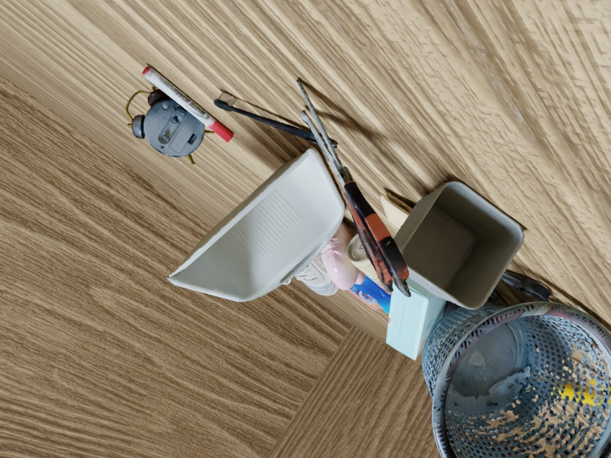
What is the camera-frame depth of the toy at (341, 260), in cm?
107.3
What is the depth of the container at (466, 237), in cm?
63.4
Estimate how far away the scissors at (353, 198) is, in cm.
60.1
